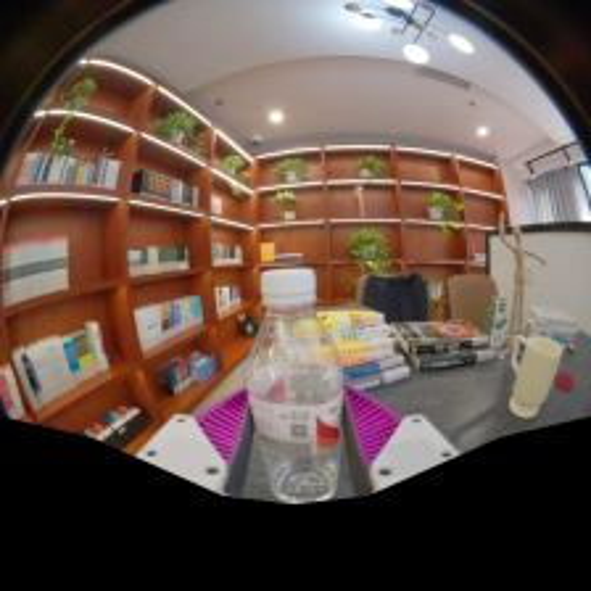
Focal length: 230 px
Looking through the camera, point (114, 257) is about 3.0ft away.
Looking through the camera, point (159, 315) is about 4.3ft away.
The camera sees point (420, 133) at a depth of 5.7ft.
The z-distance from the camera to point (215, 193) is 6.8ft.
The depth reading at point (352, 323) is 1.5ft.
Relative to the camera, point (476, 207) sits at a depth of 6.4ft.
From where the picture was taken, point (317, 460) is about 0.4ft away.
